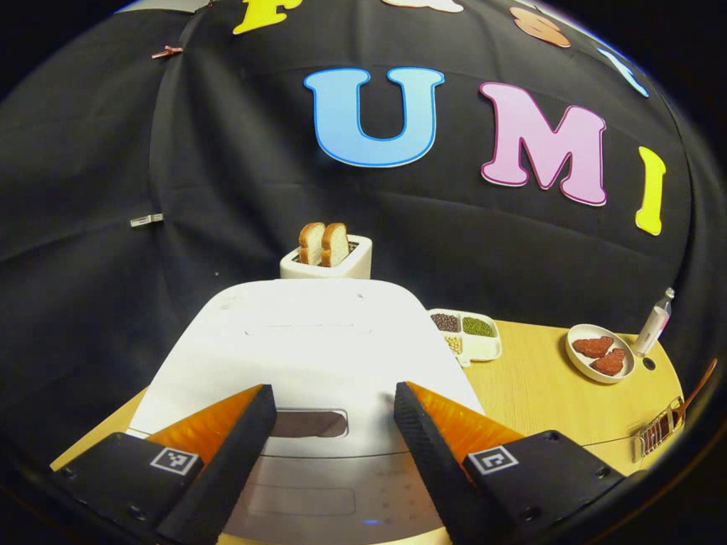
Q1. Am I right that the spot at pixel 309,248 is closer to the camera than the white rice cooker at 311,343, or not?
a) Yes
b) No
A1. b

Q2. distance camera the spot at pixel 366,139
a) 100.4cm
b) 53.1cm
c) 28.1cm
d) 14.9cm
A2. b

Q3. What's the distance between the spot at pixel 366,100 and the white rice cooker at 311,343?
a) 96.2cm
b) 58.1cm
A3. b

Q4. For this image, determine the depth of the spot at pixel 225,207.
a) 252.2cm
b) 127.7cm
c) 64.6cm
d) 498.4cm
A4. c

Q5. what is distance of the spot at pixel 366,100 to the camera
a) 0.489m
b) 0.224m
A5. a

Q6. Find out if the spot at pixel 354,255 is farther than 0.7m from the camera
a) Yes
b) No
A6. b

